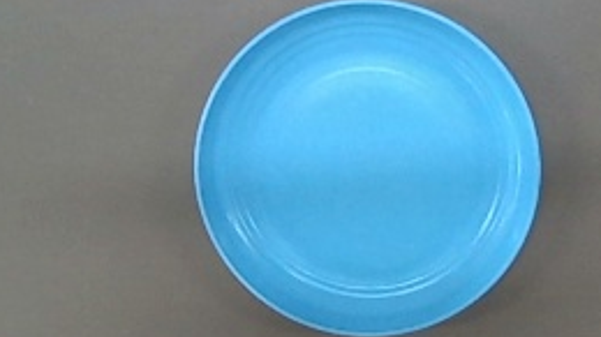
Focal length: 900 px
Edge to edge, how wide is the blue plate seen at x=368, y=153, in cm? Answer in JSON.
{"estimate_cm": 19.5}
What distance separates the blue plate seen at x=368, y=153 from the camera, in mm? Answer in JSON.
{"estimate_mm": 524}
